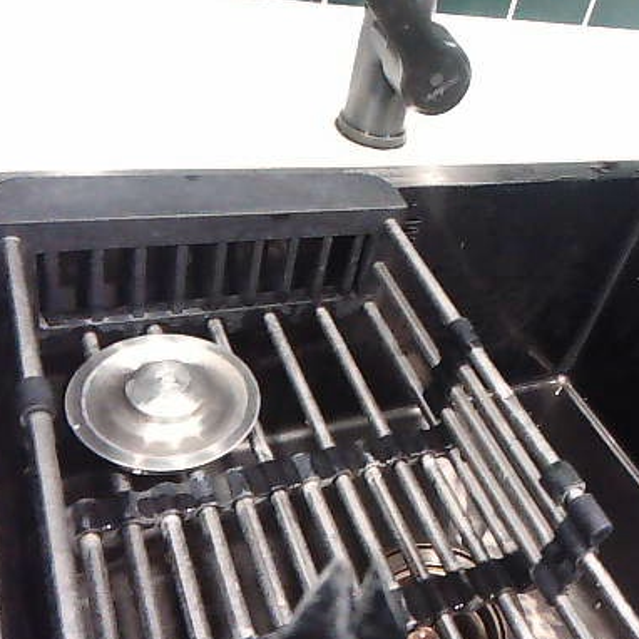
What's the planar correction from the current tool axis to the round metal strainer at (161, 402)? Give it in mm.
118 mm to the left, 136 mm down

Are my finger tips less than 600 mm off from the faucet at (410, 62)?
Yes

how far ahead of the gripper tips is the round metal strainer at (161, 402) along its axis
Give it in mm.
217 mm

